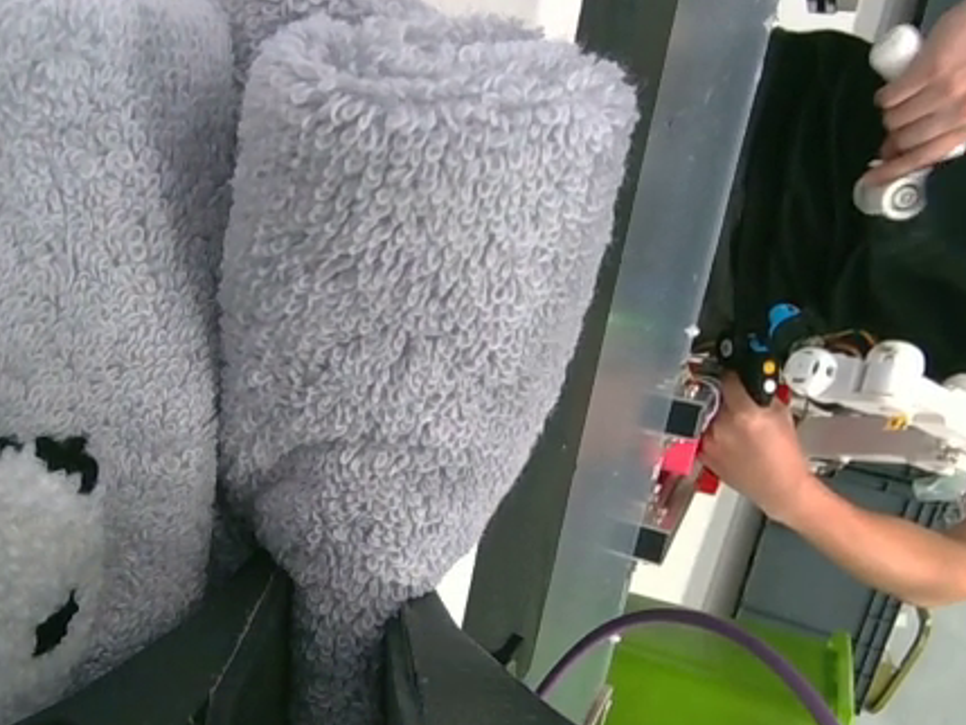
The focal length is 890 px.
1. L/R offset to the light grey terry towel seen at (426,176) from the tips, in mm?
Right: 12 millimeters.
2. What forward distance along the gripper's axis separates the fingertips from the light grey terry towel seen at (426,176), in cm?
0.6 centimeters.
